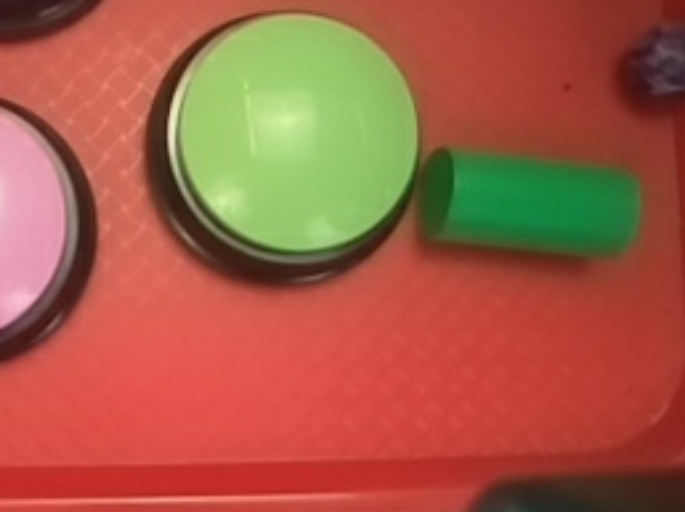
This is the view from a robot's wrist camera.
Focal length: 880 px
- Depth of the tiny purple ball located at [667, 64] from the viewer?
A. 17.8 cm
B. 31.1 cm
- B
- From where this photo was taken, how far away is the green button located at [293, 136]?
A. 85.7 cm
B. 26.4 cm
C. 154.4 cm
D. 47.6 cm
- B
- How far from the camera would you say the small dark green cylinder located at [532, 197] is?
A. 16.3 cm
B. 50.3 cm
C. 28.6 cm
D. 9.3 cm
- C
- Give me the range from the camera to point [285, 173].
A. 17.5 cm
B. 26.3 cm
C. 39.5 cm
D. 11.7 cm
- B
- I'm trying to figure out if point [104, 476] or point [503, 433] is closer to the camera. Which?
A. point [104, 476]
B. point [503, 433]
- A
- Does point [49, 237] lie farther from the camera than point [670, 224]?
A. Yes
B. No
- B
